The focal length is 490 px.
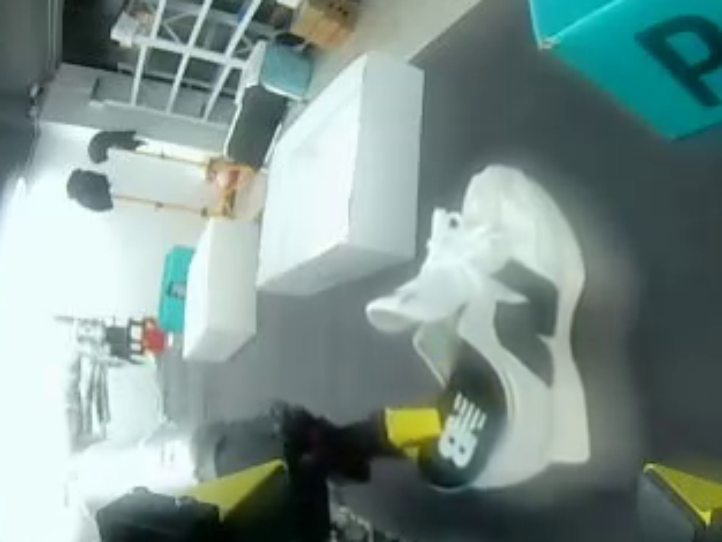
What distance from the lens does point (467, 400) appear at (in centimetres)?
34.5

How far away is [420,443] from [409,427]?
21 millimetres

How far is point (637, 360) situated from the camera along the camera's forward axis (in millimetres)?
324

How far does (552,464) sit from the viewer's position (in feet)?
1.252

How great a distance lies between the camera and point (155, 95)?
4648 millimetres

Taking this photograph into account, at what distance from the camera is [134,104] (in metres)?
4.507

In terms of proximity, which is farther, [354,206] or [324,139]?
[324,139]

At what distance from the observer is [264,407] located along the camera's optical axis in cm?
110.9

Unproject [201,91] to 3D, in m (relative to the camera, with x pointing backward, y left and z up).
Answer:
(-4.883, 1.808, 1.925)

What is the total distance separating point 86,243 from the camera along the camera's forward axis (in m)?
4.151

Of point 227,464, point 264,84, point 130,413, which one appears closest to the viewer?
point 227,464

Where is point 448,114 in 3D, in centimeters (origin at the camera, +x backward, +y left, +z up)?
(-60.3, -10.7, 20.4)

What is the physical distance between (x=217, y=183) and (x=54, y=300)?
2.057m

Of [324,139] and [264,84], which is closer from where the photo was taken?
[324,139]

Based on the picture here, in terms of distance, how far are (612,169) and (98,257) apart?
15.417 feet

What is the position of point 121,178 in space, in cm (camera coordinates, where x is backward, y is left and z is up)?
(-441.8, 244.5, 91.5)

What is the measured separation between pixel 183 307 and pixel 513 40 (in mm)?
1632

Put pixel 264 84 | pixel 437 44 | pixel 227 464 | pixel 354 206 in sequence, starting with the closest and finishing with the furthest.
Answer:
pixel 227 464, pixel 354 206, pixel 437 44, pixel 264 84

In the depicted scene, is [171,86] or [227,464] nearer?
[227,464]

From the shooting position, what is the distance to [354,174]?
0.591 meters

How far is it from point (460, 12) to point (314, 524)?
87.35 inches

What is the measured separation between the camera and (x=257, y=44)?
371.5cm

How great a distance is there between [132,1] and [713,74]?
458.0 centimetres
